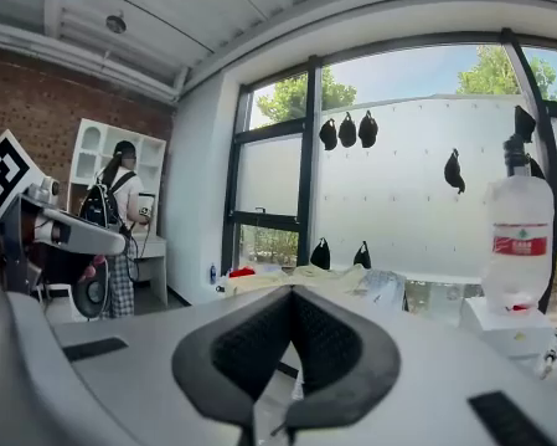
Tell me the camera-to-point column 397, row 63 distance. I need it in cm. 97
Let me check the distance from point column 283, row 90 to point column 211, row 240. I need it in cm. 167
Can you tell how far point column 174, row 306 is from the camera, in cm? 198
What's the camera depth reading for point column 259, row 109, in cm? 178
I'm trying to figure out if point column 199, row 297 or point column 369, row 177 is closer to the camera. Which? point column 369, row 177
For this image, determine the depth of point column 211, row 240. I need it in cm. 186
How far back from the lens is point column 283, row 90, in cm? 159
